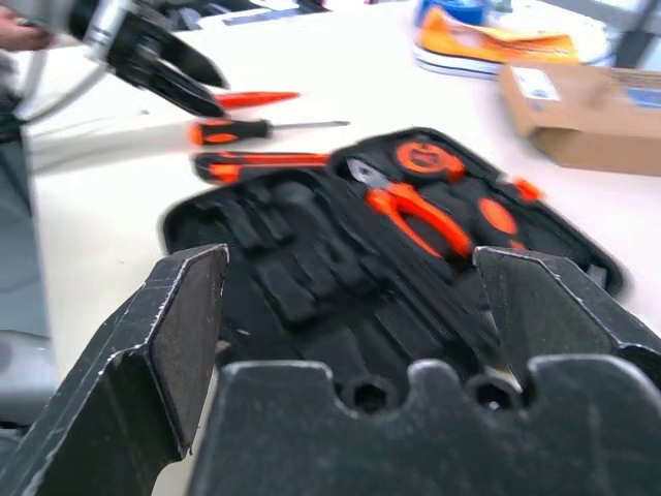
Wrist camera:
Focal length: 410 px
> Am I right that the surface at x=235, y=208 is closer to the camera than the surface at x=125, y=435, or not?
no
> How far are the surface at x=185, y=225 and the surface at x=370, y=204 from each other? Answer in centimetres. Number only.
14.9
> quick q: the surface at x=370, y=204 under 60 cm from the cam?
yes
